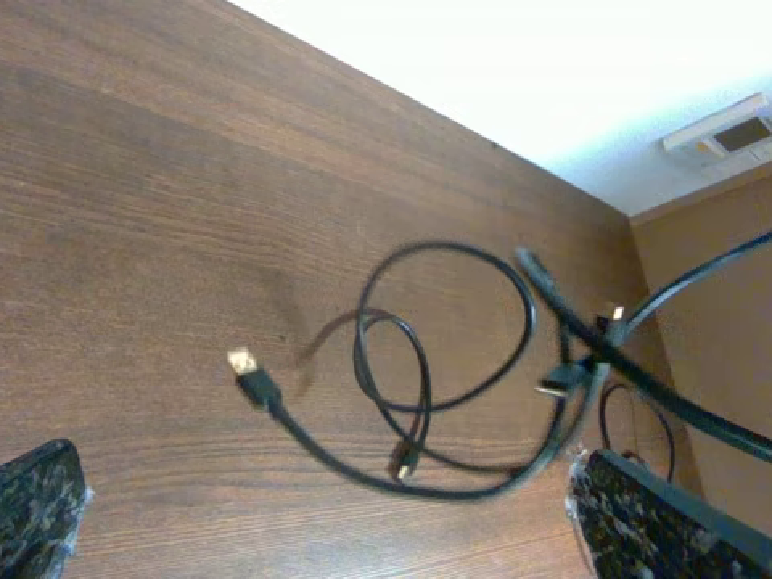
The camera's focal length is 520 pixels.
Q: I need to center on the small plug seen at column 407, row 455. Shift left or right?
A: Right
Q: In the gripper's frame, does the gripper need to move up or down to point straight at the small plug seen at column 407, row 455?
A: Down
